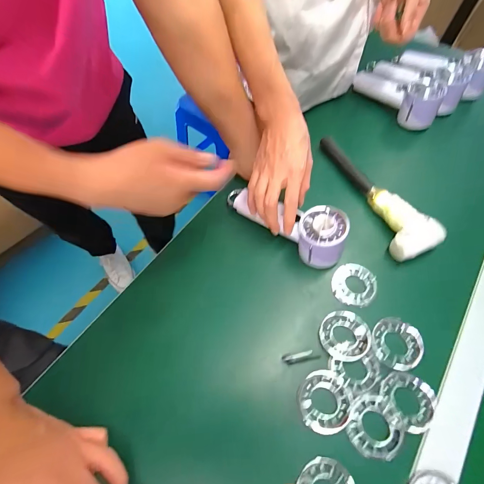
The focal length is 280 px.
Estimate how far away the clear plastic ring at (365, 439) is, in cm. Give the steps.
Edges: (375, 394), (376, 459)
Actual size ≈ 7.0 cm
Size in pixels = √((376 − 375)² + (459 − 394)²) = 65 px
Depth = focal length × actual size ÷ size in pixels = 280 × 7.0 ÷ 65 = 30.2 cm
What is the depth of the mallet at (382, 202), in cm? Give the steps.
Edges: (319, 145), (444, 241)
Actual size ≈ 25.5 cm
Size in pixels = √((444 − 319)² + (241 − 145)²) = 158 px
Depth = focal length × actual size ÷ size in pixels = 280 × 25.5 ÷ 158 = 45.2 cm
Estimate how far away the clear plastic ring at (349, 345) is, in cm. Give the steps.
Edges: (318, 336), (371, 336)
Actual size ≈ 6.6 cm
Size in pixels = 371 − 318 = 53 px
Depth = focal length × actual size ÷ size in pixels = 280 × 6.6 ÷ 53 = 34.9 cm
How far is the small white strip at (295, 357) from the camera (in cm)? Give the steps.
Edges: (281, 359), (312, 353)
Actual size ≈ 3.9 cm
Size in pixels = √((312 − 281)² + (359 − 353)²) = 32 px
Depth = focal length × actual size ÷ size in pixels = 280 × 3.9 ÷ 32 = 34.1 cm
